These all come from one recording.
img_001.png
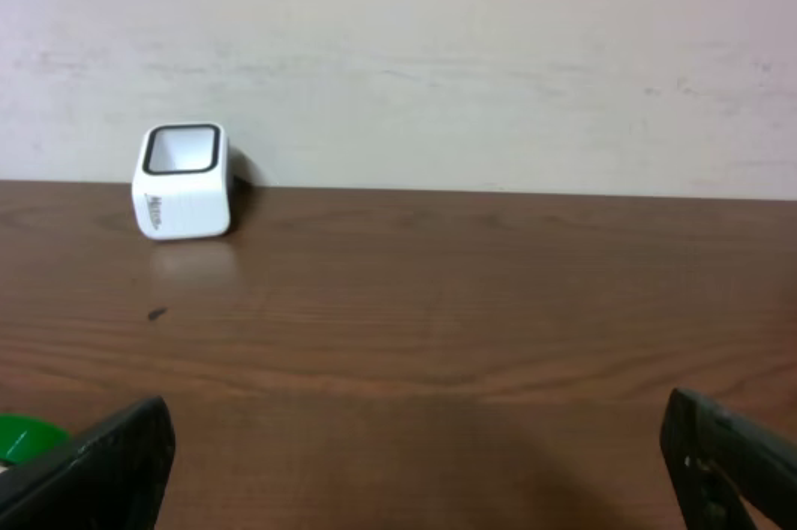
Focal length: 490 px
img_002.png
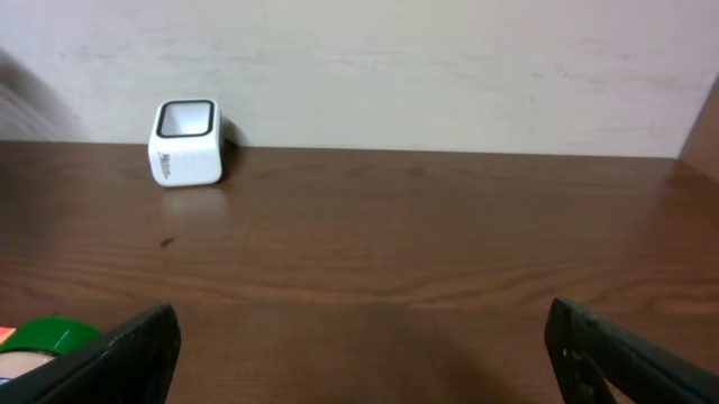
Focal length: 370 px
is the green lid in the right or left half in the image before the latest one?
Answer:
Left
